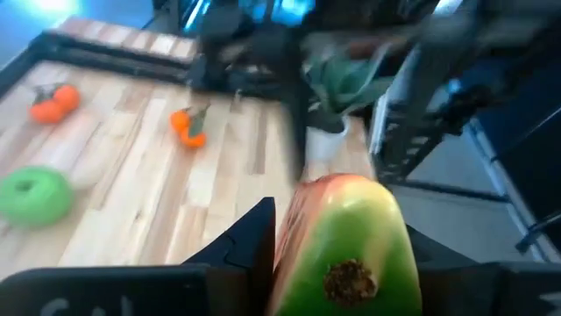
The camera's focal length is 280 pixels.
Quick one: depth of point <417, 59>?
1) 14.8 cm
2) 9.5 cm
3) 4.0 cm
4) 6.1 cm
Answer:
1)
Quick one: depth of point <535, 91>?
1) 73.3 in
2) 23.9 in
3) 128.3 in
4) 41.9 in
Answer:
1)
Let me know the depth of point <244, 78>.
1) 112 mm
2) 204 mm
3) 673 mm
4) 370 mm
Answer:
3)
